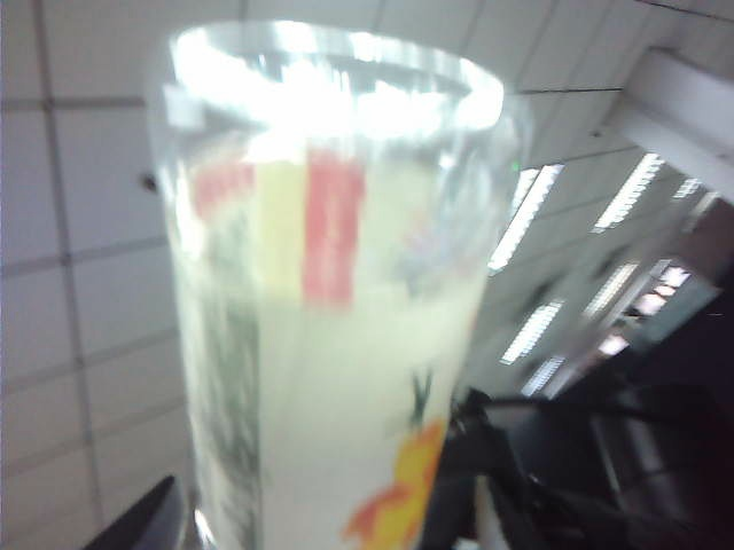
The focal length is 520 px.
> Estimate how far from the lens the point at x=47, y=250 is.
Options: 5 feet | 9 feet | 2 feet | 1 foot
5 feet
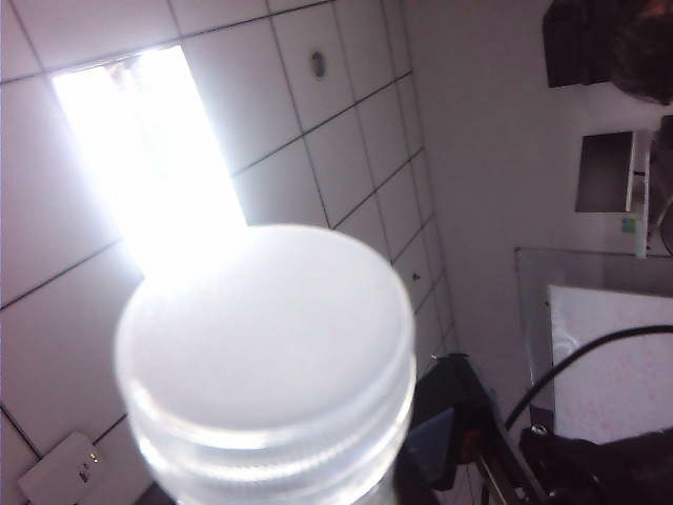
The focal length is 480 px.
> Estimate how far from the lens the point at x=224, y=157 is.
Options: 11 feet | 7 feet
7 feet
